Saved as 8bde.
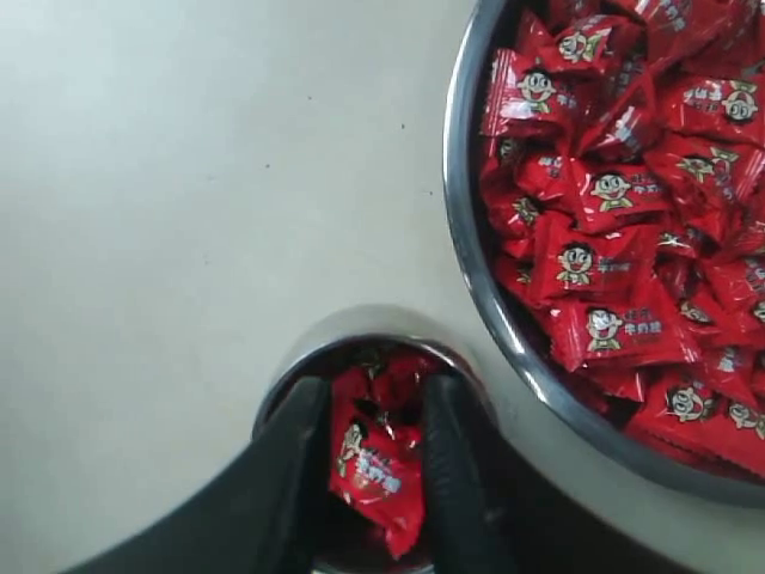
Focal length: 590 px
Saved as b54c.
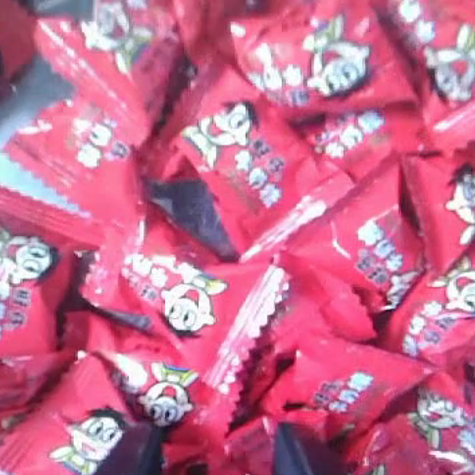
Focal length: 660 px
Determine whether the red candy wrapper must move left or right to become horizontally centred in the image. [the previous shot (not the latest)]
left

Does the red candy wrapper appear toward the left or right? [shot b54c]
right

